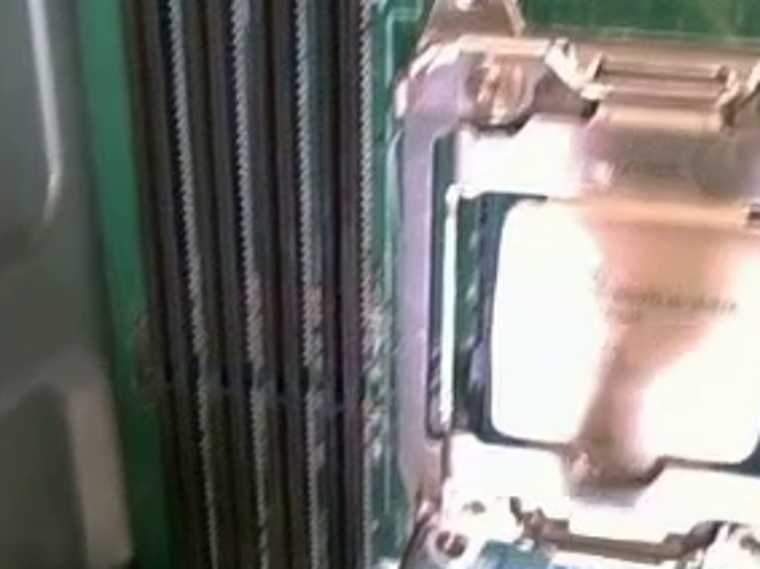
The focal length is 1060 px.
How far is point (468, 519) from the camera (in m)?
0.182
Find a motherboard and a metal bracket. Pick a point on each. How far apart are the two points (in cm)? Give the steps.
Motherboard: pixel (503, 232), depth: about 15.9 cm
Metal bracket: pixel (541, 114), depth: about 15.2 cm
Offset in the image plane: about 1.7 cm
Depth offset = 15.9 - 15.2 = 0.7 cm
Total distance = sqrt(offset in the image plane^2 + depth offset^2) = sqrt(1.7^2 + 0.7^2) = 1.8 cm
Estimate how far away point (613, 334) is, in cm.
16.2
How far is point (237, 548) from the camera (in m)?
0.199
